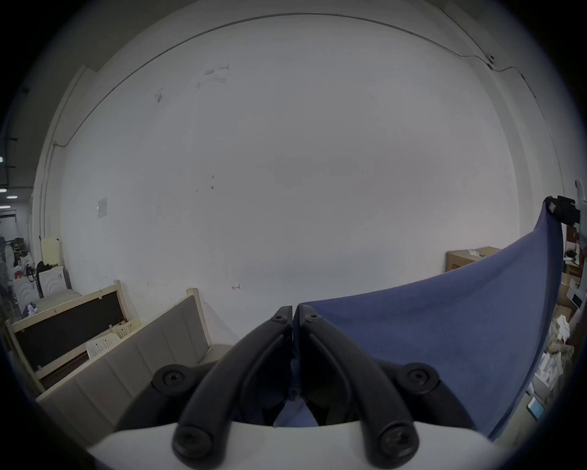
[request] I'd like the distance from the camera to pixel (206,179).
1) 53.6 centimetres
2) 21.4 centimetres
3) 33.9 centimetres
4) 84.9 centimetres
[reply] 4
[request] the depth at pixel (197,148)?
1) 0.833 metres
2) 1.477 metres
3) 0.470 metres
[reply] 1
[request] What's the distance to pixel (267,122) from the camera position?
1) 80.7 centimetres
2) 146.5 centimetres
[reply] 1
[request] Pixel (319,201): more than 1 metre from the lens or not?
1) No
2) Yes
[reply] 1
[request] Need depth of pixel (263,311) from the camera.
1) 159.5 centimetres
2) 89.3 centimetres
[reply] 2
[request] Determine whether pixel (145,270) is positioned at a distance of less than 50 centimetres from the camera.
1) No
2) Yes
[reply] 1
